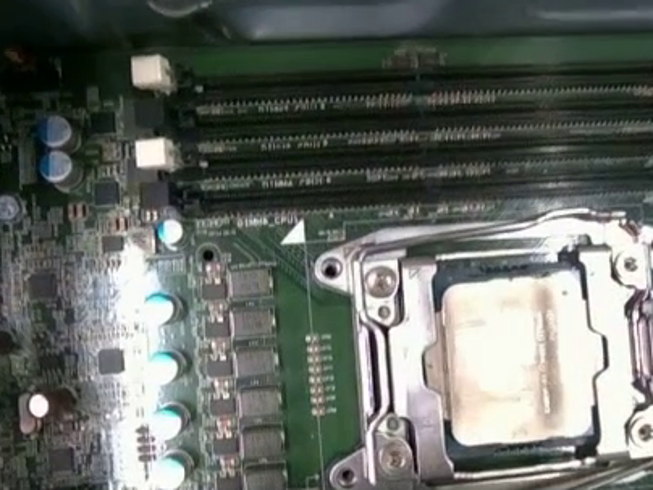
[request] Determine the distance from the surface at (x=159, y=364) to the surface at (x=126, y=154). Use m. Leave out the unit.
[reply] 0.058
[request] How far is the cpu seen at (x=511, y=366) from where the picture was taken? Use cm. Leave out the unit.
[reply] 16.6
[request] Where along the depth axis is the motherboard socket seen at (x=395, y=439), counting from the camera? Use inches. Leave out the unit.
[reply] 6.5
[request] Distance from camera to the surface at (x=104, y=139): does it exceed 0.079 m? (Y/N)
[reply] Y.
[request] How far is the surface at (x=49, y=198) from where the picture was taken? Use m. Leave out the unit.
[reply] 0.176
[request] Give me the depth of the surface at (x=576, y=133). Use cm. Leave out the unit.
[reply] 18.1
